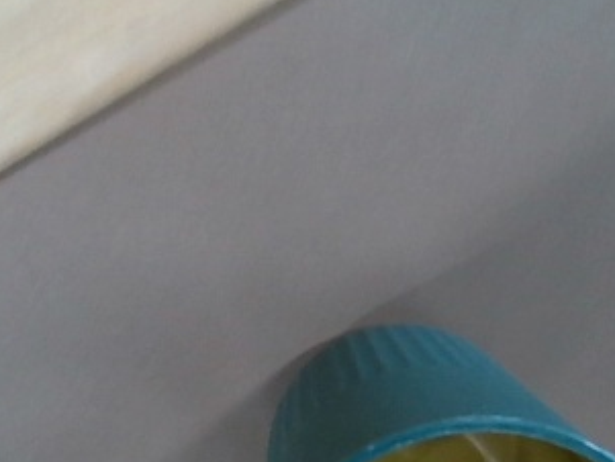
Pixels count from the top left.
### Tell me the distance from the viewpoint to the spot at pixel (334,207).
Roughly 23.7 centimeters

### Find the depth of the spot at pixel (497,262).
Roughly 24.2 centimeters

### What's the distance to the spot at pixel (438,295) from the camera position?
Roughly 24.2 centimeters

### How much extra distance from the camera does the spot at pixel (595,174) have compared with the spot at pixel (571,436)?
Roughly 10.2 centimeters

### Need depth of the spot at pixel (238,86) from the camera.
Roughly 23.2 centimeters

### For this image, determine the depth of the spot at pixel (123,39).
Roughly 21.6 centimeters

### Q: distance between the spot at pixel (595,174) and the spot at pixel (238,86)?
Roughly 11.0 centimeters

